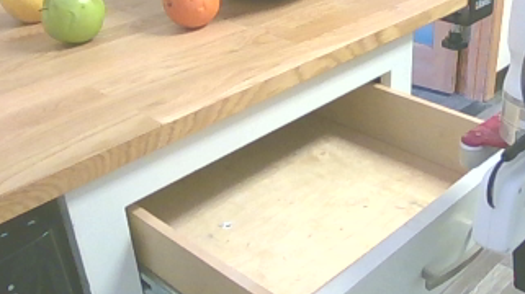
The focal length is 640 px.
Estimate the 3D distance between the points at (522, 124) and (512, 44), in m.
0.071
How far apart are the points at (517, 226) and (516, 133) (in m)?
0.082
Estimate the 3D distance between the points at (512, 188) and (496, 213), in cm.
2.6
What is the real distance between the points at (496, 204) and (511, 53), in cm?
13.2
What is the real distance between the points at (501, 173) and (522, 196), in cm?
3.2
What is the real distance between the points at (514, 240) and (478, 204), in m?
0.047
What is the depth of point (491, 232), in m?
0.550
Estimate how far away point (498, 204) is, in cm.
54.0
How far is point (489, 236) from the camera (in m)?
0.552
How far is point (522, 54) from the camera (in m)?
0.541
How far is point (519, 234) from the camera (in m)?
0.566
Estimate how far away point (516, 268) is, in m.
0.656
